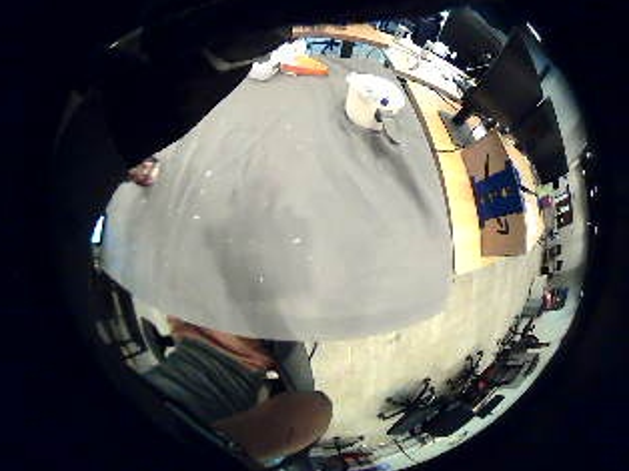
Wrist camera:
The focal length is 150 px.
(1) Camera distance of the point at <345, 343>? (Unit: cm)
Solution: The point at <345, 343> sits about 100.2 cm away.
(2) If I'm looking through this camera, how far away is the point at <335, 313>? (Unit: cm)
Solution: That's 25.1 cm.
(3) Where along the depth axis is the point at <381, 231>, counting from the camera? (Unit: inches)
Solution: Roughly 10.7 in.
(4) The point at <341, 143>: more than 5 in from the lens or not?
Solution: Yes.
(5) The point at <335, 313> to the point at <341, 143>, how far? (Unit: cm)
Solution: It's about 32.7 cm.
